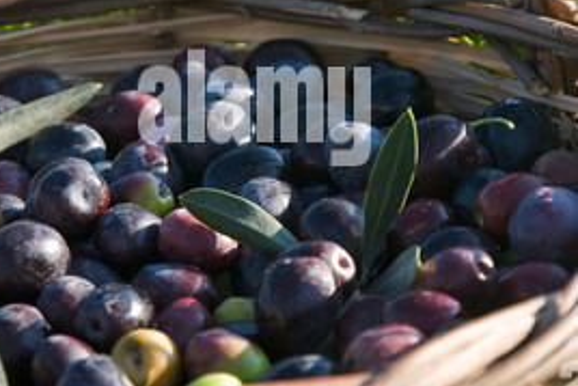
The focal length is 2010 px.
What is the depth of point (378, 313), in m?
0.488
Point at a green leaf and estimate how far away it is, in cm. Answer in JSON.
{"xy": [389, 188], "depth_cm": 52.1}
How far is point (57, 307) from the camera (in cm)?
50.7
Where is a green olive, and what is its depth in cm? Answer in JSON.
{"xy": [149, 363], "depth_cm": 48.2}
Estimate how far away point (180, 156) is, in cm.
58.5
